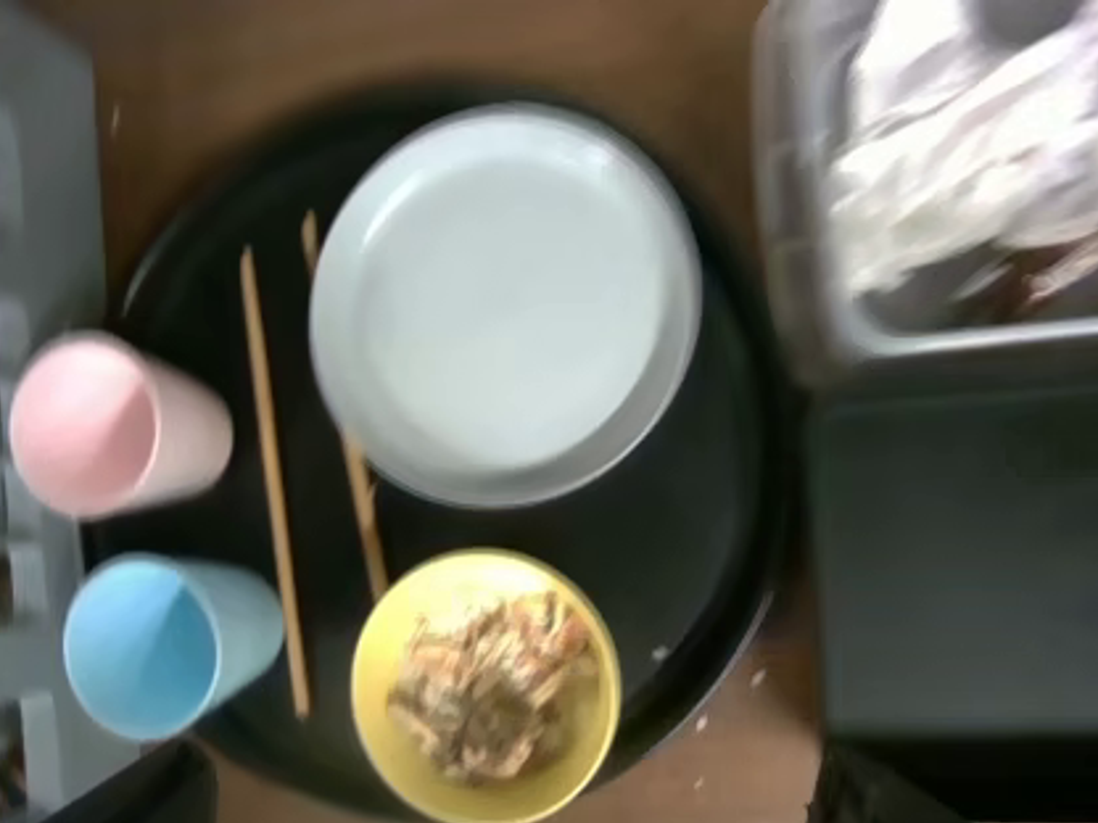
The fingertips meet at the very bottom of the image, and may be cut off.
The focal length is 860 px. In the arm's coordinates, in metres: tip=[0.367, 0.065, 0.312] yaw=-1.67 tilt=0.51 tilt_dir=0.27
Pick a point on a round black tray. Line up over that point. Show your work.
Round black tray: pixel (663, 536)
Going straight down, the gripper lands at: (644, 579)
Offset right in the image ≈ 0.008 m
Offset up in the image ≈ 0.021 m
Image right, in the arm's axes = (cos(yaw), sin(yaw)) = (cos(-1.67), sin(-1.67)) = (-0.099, -0.995)
Image up, in the arm's axes = (-sin(yaw), cos(yaw)) = (0.995, -0.099)
Move = offset right × image right + offset up × image up = 0.008 × (-0.099, -0.995) + 0.021 × (0.995, -0.099) = (0.020, -0.010) m
Goal = tip + move = (0.367, 0.065) + (0.020, -0.010) = (0.387, 0.055) m
Distance to move = √(0.020² + (-0.010)²) = 0.022 m
Lined up already (within 0.02 m)? 0.022 ≥ 0.02, so no
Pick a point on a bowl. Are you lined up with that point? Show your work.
Bowl: pixel (494, 805)
Going straight down, the gripper lands at: (644, 579)
Offset right in the image ≈ -0.066 m
Offset up in the image ≈ -0.101 m
Image right, in the arm's axes = (cos(yaw), sin(yaw)) = (cos(-1.67), sin(-1.67)) = (-0.099, -0.995)
Image up, in the arm's axes = (-sin(yaw), cos(yaw)) = (0.995, -0.099)
Move = offset right × image right + offset up × image up = -0.066 × (-0.099, -0.995) + (-0.101) × (0.995, -0.099) = (-0.094, 0.076) m
Goal = tip + move = (0.367, 0.065) + (-0.094, 0.076) = (0.273, 0.141) m
Distance to move = √((-0.094)² + 0.076²) = 0.121 m
Lined up (within 0.02 m)? 0.121 ≥ 0.02, so no
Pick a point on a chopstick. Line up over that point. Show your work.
Chopstick: pixel (246, 265)
Going straight down, the gripper lands at: (644, 579)
Offset right in the image ≈ -0.209 m
Offset up in the image ≈ 0.162 m
Image right, in the arm's axes = (cos(yaw), sin(yaw)) = (cos(-1.67), sin(-1.67)) = (-0.099, -0.995)
Image up, in the arm's axes = (-sin(yaw), cos(yaw)) = (0.995, -0.099)
Move = offset right × image right + offset up × image up = -0.209 × (-0.099, -0.995) + 0.162 × (0.995, -0.099) = (0.182, 0.192) m
Goal = tip + move = (0.367, 0.065) + (0.182, 0.192) = (0.549, 0.257) m
Distance to move = √(0.182² + 0.192²) = 0.265 m
Lined up already (within 0.02 m)? 0.265 ≥ 0.02, so no
